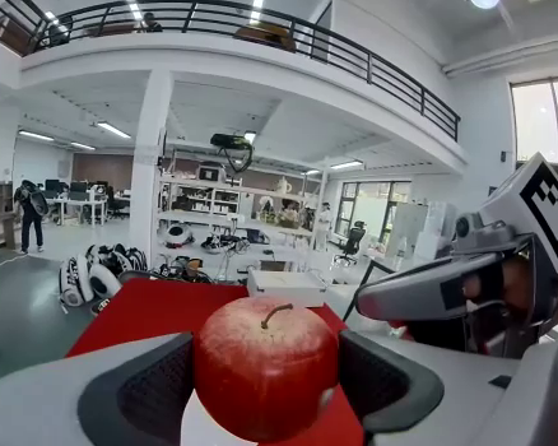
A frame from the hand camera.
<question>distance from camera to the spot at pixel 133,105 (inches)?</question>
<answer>That's 110 in.</answer>
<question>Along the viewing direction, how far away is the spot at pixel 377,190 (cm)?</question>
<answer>Depth: 543 cm.</answer>
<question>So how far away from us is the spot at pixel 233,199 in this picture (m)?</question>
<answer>5.62 m or so.</answer>
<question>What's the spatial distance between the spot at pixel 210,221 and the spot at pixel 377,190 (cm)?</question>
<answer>Just about 508 cm.</answer>
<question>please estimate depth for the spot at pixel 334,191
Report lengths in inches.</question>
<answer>Around 222 in.</answer>
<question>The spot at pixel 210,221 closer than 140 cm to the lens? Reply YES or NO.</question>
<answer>NO</answer>
